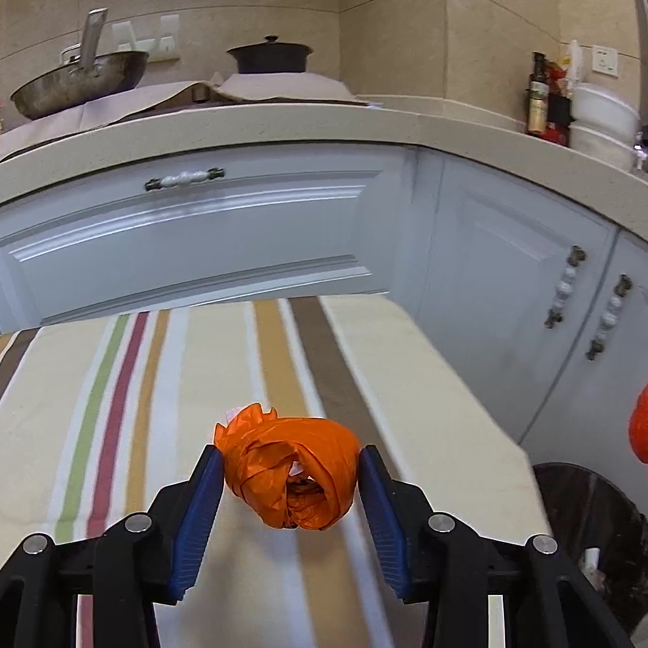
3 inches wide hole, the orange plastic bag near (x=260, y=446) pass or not Yep.
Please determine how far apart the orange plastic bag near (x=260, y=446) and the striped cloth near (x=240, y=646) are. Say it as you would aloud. Four inches.
